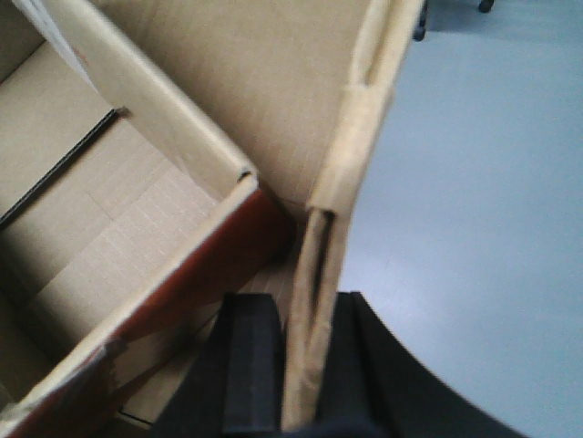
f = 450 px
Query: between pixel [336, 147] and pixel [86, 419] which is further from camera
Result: Looks like pixel [86, 419].
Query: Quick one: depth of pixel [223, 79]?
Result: About 28.9 centimetres from the camera.
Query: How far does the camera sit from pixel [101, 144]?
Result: Approximately 30.6 centimetres.
